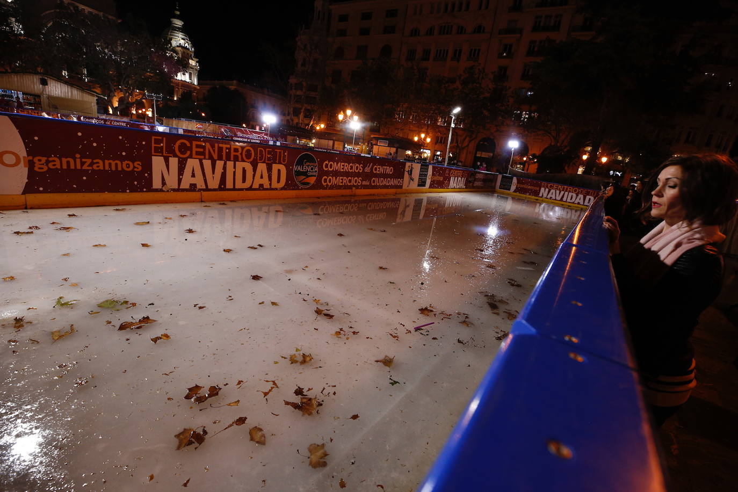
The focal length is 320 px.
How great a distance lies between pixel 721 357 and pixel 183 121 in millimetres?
46328

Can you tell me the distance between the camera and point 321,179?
1220cm

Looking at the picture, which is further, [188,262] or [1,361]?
[188,262]

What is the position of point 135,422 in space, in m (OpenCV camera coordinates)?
(-1.57, 1.19, 2.15)

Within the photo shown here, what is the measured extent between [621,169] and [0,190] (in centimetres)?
5654

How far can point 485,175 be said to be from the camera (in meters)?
24.9

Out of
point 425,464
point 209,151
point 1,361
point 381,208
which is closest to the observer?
point 425,464

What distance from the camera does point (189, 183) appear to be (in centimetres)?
867

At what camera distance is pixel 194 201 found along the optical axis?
8805 mm

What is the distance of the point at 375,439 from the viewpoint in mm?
2240

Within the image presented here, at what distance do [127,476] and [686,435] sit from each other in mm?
4313

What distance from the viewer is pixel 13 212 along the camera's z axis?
607 cm

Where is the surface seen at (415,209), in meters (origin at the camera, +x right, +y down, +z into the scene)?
(1.75, -1.37, 12.07)

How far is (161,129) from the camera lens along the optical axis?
21.0m

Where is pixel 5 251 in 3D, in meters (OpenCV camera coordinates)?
(-4.89, 0.07, 4.31)

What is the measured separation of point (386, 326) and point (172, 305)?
2385 millimetres

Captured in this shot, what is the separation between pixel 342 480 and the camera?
193 centimetres

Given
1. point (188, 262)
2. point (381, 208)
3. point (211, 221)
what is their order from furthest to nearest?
point (381, 208) → point (211, 221) → point (188, 262)

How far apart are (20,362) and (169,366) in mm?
1114

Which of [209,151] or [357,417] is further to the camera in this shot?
[209,151]

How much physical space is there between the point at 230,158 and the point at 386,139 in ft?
93.2

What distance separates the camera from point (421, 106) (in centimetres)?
4241

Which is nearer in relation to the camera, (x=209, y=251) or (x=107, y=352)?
(x=107, y=352)
